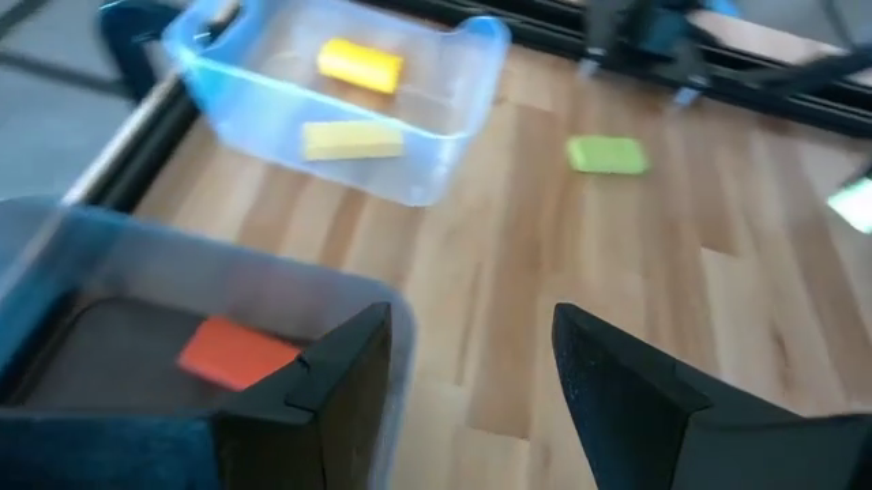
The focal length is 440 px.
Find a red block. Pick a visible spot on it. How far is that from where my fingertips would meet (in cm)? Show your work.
Where the fingertips would meet: pixel (480, 326), depth ≈ 11.0 cm
Red block: pixel (233, 350), depth ≈ 23.9 cm
Ahead = object depth - fingertip depth = 23.9 - 11.0 = 12.9 cm
Right of the fingertips ≈ -12.2 cm
Down from the fingertips ≈ 3.6 cm
Distance = sqrt(ahead^2 + right^2 + down^2) = sqrt(12.9^2 + (-12.2)^2 + 3.6^2) = 18.1 cm
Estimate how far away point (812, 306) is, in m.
0.342
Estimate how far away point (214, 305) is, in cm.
25.9
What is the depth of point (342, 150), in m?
0.294
